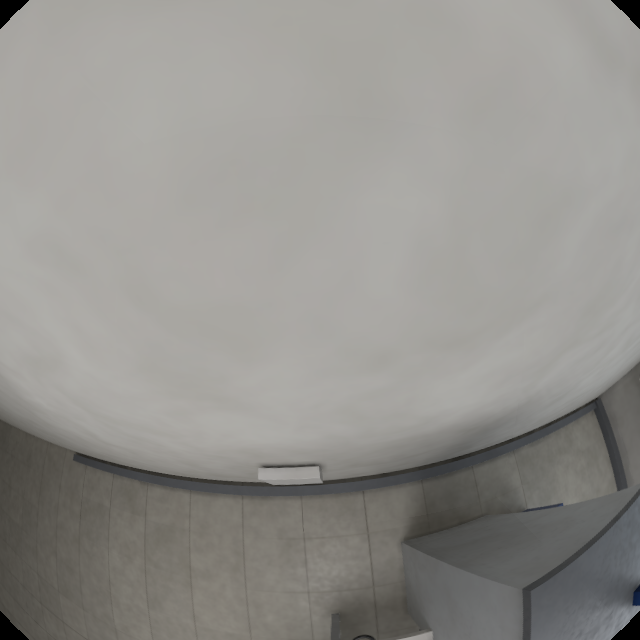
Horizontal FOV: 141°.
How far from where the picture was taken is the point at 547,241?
10.69 inches

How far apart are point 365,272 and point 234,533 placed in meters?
2.79

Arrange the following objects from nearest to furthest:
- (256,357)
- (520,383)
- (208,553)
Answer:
(256,357) → (520,383) → (208,553)

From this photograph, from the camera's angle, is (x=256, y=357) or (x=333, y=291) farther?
(x=256, y=357)

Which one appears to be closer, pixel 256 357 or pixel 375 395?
pixel 256 357

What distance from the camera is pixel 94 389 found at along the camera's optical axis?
538mm

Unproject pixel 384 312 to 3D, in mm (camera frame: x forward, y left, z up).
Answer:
(370, -93, 11)

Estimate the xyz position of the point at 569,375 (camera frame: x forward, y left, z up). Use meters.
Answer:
(0.809, -1.180, -0.262)

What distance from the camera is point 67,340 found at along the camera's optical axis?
1.197 ft

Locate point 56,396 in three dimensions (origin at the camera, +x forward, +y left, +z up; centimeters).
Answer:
(61.1, 103.0, -29.9)

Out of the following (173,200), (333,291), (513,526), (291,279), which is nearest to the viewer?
(173,200)

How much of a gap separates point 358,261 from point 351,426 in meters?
0.64

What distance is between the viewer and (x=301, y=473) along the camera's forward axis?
4.166 ft

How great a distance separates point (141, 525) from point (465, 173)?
3.60m

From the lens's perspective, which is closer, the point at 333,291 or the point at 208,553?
the point at 333,291

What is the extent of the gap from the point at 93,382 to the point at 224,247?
0.61m

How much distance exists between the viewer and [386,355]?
1.513 feet

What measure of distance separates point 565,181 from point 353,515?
2.70m

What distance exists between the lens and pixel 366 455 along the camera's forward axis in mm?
1251

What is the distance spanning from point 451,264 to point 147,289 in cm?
40.7

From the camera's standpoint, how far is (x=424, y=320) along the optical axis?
39.1 cm

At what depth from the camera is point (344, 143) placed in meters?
0.19

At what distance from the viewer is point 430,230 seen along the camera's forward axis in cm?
26.6
